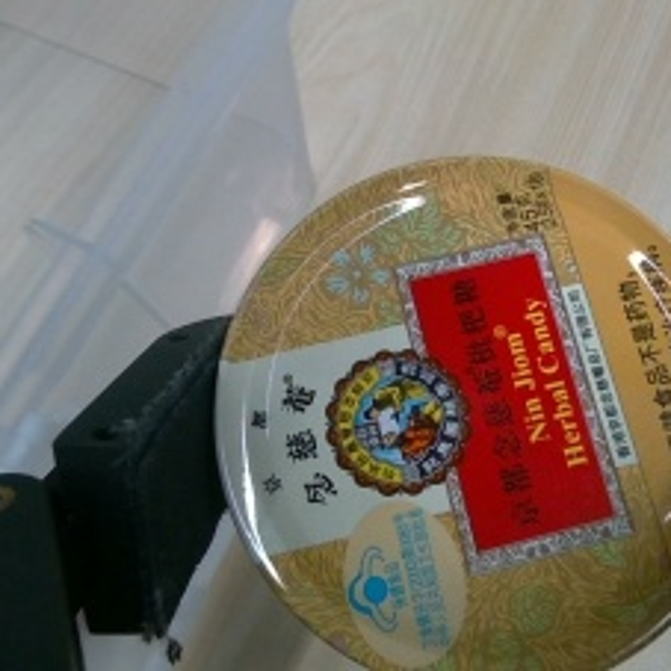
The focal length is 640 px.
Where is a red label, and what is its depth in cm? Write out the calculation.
Location: (530, 471)
Edges: (475, 266), (545, 532)
Apparent span = √((545 − 475)² + (532 − 266)²) = 275 px
True span ≈ 3.4 cm
Distance from the camera = focal length × true span / apparent span = 640 × 3.4 / 275 = 7.9 cm
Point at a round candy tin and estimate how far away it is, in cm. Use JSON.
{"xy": [486, 403], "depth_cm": 7.9}
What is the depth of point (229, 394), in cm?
8.0
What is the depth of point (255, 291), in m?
0.082
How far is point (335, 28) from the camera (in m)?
0.260
